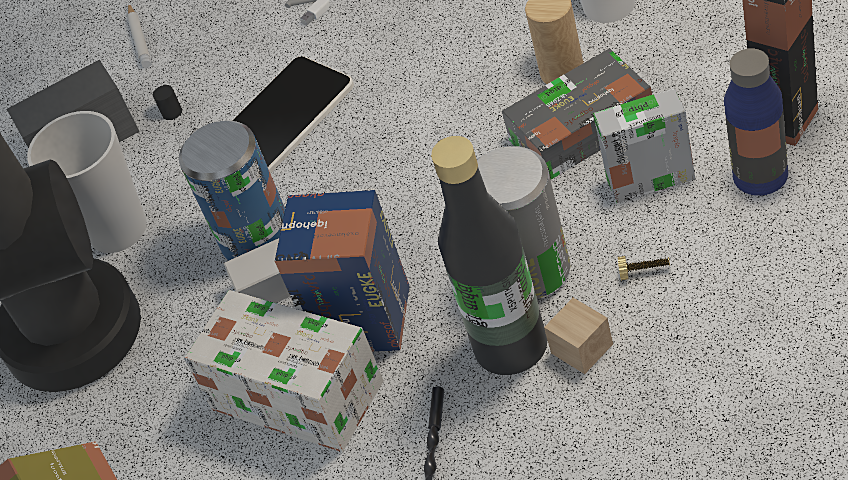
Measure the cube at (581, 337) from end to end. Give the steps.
Actual size ≈ 4.9 cm
Edge pixels: (556, 314), (601, 356)
Size in the image = √((601 − 556)² + (356 − 314)²) = 62 px
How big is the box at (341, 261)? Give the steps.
Actual size ≈ 10.5 cm
Edge pixels: (337, 192), (345, 322)
Size in the image = √((345 − 337)² + (322 − 192)²) = 130 px
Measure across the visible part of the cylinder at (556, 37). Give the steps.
Actual size ≈ 3.8 cm
Edge pixels: (533, 43), (576, 33)
Size in the image = √((576 − 533)² + (43 − 33)²) = 44 px
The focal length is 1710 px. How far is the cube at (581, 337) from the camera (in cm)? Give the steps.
Depth = focal length × actual size / size in the image = 1710 × 4.9 / 62 = 135.1 cm
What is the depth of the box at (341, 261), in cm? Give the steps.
Depth = focal length × actual size / size in the image = 1710 × 10.5 / 130 = 138.1 cm
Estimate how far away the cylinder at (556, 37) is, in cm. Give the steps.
Depth = focal length × actual size / size in the image = 1710 × 3.8 / 44 = 147.7 cm
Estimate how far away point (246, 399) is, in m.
1.339
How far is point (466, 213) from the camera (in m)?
1.219
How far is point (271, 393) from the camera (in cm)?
130.8
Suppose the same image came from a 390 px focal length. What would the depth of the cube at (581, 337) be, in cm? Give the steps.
Depth = focal length × actual size / size in the image = 390 × 4.9 / 62 = 30.8 cm
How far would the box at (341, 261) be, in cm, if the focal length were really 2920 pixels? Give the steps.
Depth = focal length × actual size / size in the image = 2920 × 10.5 / 130 = 235.8 cm
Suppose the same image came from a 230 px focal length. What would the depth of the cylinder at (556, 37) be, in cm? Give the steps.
Depth = focal length × actual size / size in the image = 230 × 3.8 / 44 = 19.9 cm
